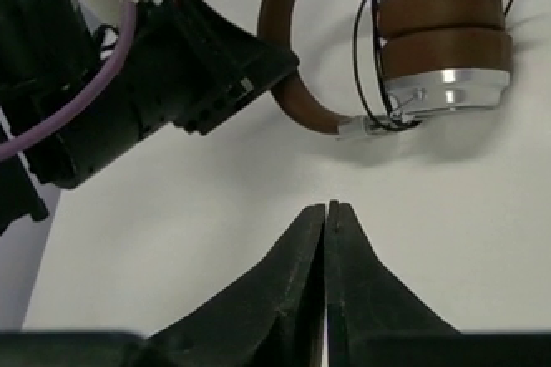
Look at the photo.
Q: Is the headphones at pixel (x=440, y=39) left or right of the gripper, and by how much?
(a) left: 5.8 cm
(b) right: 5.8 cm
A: b
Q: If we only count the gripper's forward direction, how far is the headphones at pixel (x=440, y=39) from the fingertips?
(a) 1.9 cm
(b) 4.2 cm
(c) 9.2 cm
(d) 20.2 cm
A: d
